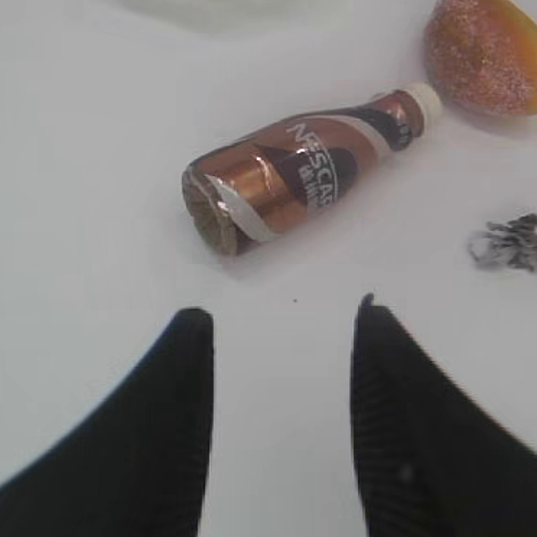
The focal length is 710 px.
How much reach is still needed along the approach axis to get level with the bread at x=491, y=61? Report lengths in cm. Answer in JSON.
=> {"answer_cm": 33.7}
The bread at x=491, y=61: left or right of the hand? Answer in JSON.
=> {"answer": "right"}
What's the range from the camera to the bottle at x=260, y=186? Report lengths in cm. Answer in JSON.
=> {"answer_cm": 37.2}
What forward distance along the gripper's axis separates the fingertips from the white cap at x=420, y=93? Report lengths in cm. Answer in JSON.
=> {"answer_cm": 32.9}
